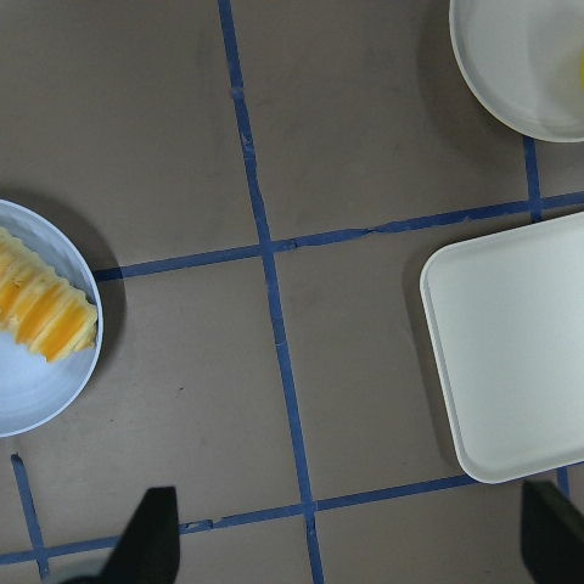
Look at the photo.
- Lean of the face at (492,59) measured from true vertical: 84°
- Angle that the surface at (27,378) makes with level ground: 7°
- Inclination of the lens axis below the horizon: 83°
